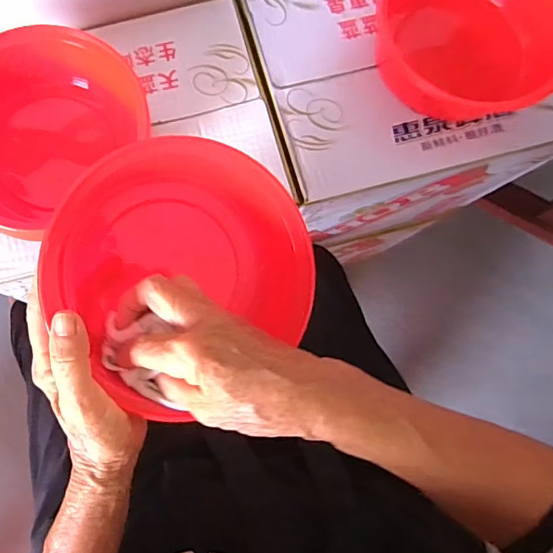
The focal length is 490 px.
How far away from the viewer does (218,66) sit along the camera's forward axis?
46.9 centimetres

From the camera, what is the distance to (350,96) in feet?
1.59

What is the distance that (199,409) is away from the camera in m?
0.27

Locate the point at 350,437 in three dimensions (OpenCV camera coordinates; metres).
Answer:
(0.033, 0.081, 0.260)

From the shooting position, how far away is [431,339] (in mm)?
1162

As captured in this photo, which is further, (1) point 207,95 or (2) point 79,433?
(1) point 207,95

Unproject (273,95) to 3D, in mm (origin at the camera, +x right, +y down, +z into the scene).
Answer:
(-10, -170, 469)

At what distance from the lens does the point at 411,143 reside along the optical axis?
488mm

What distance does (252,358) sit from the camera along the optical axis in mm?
261

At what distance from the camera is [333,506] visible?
1.247 ft

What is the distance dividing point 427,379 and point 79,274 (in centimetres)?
99.9

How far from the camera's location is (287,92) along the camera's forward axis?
472 millimetres

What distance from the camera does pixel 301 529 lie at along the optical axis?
1.189ft

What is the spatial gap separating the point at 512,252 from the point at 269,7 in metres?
0.77

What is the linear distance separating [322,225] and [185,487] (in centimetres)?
34.7

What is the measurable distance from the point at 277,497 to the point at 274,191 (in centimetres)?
23.6

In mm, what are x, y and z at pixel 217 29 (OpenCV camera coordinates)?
(-63, -240, 474)

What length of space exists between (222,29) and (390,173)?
0.694 ft

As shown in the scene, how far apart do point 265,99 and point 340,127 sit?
7.4 cm
